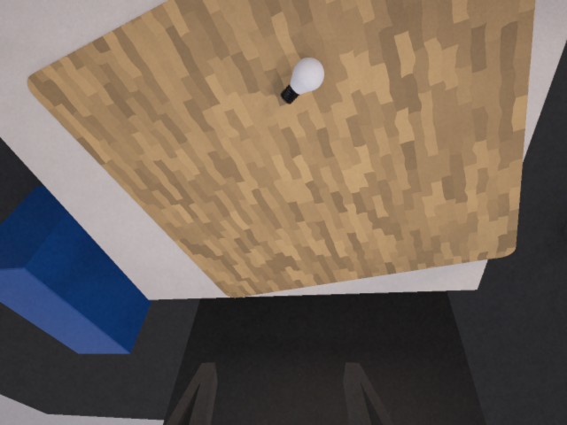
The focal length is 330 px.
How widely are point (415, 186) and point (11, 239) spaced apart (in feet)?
4.673

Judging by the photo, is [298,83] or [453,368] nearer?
[298,83]

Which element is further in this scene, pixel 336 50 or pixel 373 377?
pixel 373 377

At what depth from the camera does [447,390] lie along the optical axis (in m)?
0.532

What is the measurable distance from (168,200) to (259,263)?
0.146m

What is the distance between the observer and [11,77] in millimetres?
290

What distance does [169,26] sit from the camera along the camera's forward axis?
0.246 m

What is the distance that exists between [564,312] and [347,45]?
7.270ft

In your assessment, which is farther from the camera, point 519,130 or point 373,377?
point 373,377

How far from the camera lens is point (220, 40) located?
0.250 m

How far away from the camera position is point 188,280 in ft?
1.634

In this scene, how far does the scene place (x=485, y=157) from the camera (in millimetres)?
301

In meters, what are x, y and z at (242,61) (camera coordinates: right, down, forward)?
(-0.032, -0.118, 0.260)

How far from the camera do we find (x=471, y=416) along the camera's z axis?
1.643 ft

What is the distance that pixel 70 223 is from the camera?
4.156 ft

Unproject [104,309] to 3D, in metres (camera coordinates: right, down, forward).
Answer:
(-0.756, 0.409, 1.397)

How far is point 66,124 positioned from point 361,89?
0.901 feet
